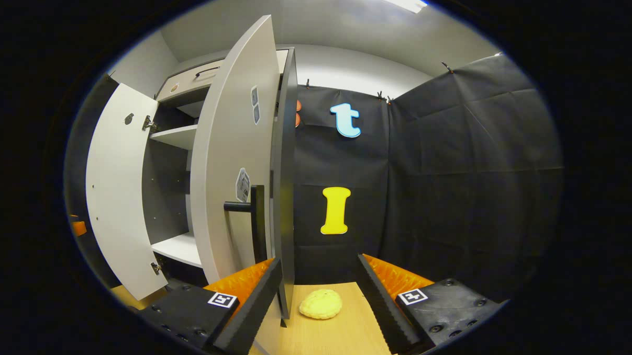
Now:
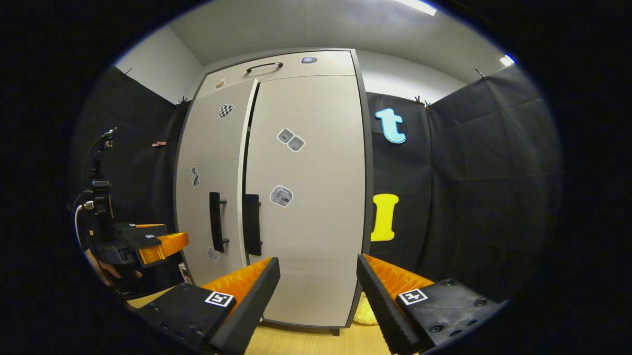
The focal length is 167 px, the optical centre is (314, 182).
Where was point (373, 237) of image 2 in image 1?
[324, 230]
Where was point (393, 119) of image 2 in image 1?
[349, 114]
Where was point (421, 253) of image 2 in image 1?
[379, 249]
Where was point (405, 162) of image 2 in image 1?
[359, 156]
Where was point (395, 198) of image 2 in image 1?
[347, 192]
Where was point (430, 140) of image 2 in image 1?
[388, 135]
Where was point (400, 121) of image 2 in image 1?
[356, 116]
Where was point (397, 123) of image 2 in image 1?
[353, 118]
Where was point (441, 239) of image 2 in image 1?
[398, 234]
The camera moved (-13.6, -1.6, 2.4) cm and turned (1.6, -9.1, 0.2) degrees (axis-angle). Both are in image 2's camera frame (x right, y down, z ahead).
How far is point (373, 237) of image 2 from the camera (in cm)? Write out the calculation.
Same point in image 1: (324, 230)
Lens distortion: too large to triangulate
Estimated depth ≈ 90.7 cm
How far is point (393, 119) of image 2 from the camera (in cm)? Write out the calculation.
Same point in image 1: (349, 114)
Lens distortion: too large to triangulate
Estimated depth ≈ 95.2 cm
